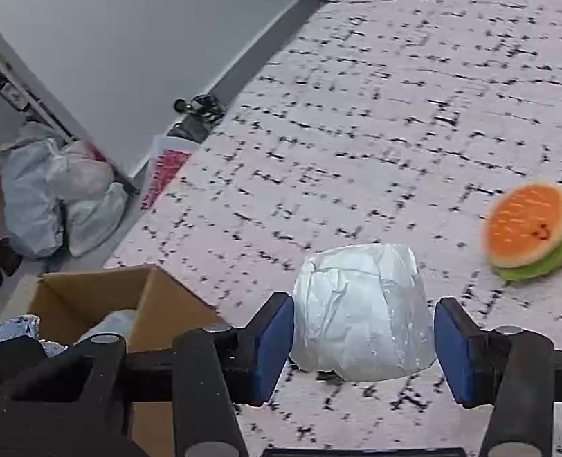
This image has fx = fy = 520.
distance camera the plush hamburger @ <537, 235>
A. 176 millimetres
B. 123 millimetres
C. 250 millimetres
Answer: C
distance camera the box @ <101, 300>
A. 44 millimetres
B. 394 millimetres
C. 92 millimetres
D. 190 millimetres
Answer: B
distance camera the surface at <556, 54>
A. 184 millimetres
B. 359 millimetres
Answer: B
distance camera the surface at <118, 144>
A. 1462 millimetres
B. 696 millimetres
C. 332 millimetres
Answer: A
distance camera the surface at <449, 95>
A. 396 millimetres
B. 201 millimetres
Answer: A
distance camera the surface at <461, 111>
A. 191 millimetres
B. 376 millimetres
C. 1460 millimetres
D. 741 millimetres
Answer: B
